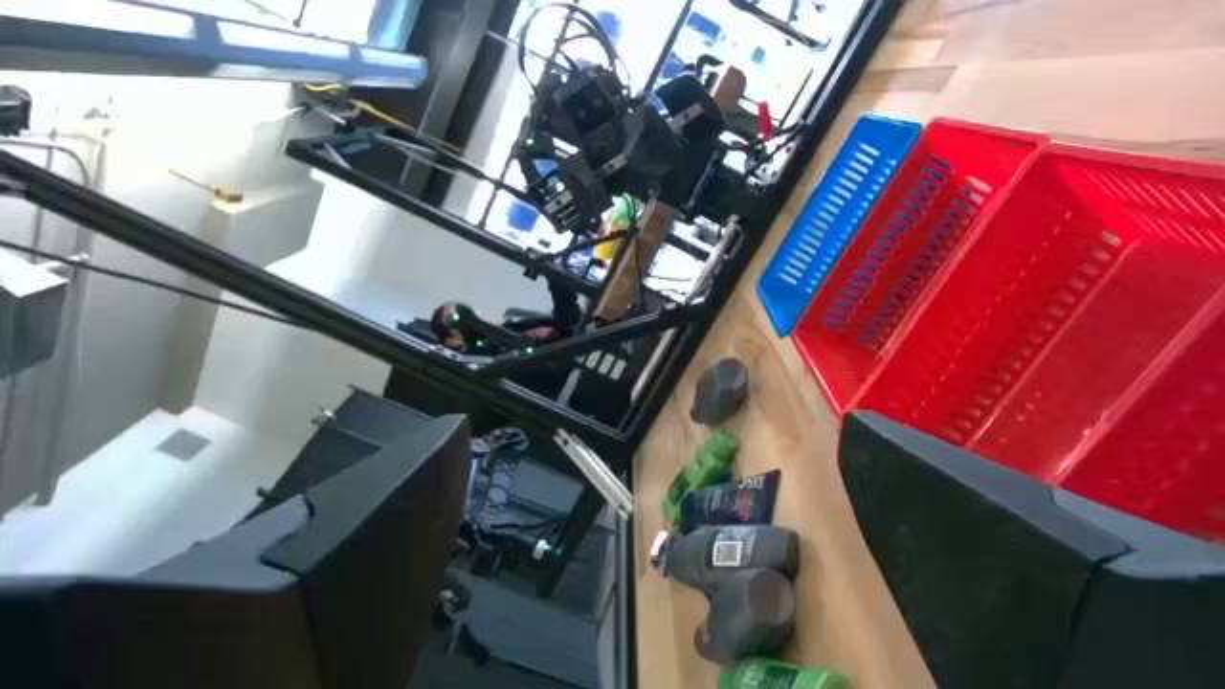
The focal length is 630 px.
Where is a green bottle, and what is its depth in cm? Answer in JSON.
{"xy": [709, 471], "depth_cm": 54.1}
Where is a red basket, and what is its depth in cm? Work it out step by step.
Pixel: (967, 155)
Endpoints: (810, 370), (990, 128)
Size in pixels = √((990 − 810)² + (370 − 128)²) = 302 px
Actual size ≈ 15.3 cm
Depth = focal length × actual size / size in pixels = 630 × 15.3 / 302 = 31.9 cm
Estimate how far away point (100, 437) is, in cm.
331.3
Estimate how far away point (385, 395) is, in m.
3.59
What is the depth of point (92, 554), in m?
2.99
